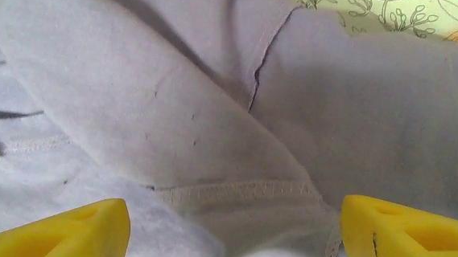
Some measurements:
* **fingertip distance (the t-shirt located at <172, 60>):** 0.079 m
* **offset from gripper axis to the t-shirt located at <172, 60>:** left: 0.028 m, up: 0.023 m
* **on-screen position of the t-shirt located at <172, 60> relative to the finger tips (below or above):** above
